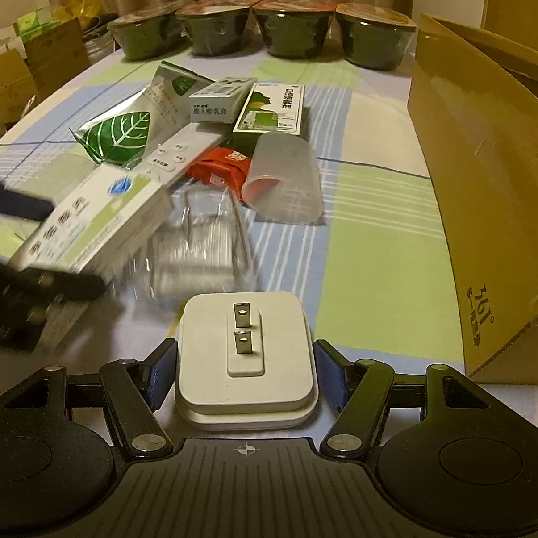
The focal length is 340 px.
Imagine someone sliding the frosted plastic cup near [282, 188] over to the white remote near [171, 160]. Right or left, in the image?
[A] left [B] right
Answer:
A
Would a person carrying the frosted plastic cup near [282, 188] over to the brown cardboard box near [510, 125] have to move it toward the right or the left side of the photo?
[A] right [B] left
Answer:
A
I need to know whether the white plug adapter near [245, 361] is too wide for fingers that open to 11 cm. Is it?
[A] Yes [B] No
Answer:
B
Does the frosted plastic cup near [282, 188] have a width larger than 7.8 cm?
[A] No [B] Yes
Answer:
A
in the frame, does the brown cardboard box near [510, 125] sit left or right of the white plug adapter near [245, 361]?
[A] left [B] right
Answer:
B
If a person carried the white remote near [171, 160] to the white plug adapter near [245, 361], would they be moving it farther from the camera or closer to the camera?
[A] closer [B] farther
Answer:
A
